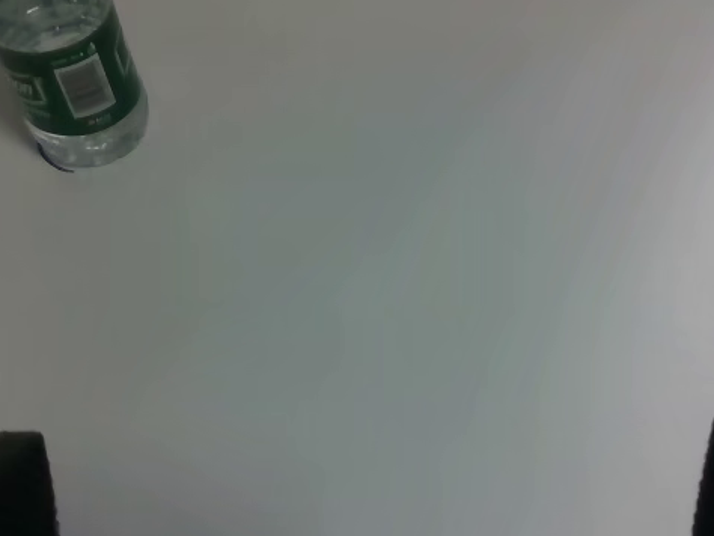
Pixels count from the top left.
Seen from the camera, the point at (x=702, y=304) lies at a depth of 40 centimeters.
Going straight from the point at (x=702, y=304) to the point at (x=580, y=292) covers 5 centimeters.
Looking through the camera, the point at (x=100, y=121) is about 43 centimeters away.
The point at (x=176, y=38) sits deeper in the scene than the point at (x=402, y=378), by 13 centimeters.
